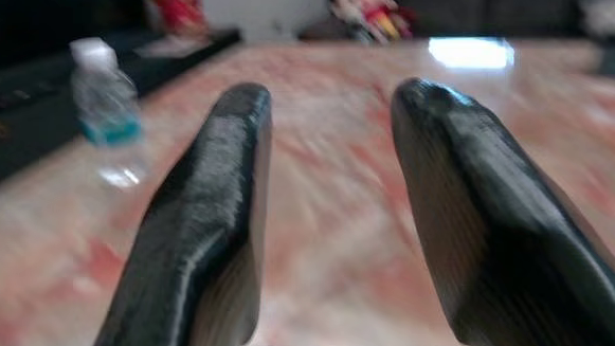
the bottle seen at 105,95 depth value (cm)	40.5
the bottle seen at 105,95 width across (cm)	5.6
